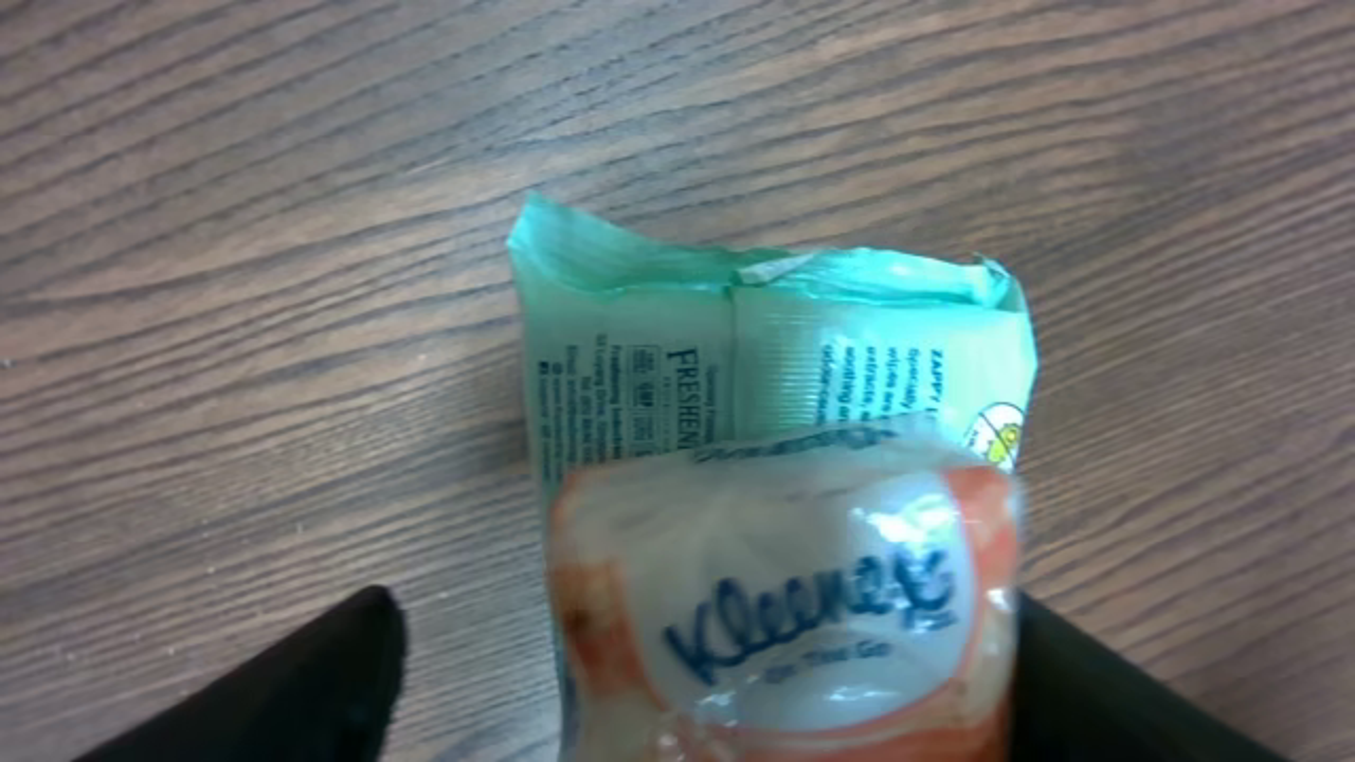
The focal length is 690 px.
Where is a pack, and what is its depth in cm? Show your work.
Location: (773, 424)
Opposite edges: (524, 348), (1027, 315)
Apparent size = sqrt((1027 - 524)^2 + (348 - 315)^2) = 504 px
True size ≈ 7.1 cm
Distance = focal length * true size / apparent size = 690 * 7.1 / 504 = 9.7 cm
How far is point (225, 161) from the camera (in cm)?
17.8
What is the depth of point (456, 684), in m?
0.211
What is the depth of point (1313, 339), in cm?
22.1
